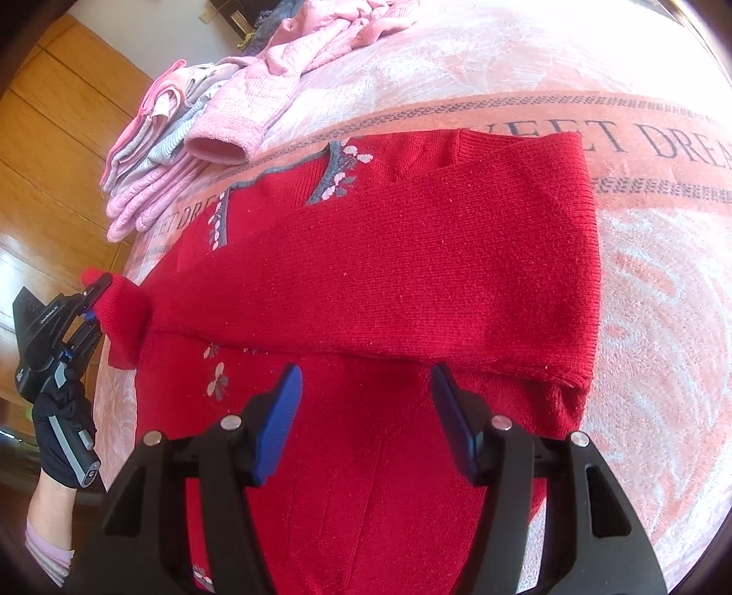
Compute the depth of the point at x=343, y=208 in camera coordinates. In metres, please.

about 0.18m

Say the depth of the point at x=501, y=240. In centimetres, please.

about 13cm

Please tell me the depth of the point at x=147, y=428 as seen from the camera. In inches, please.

about 9in

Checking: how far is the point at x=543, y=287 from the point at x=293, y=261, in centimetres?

about 15cm

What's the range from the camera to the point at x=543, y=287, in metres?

about 0.11m

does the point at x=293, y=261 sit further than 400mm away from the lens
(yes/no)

no

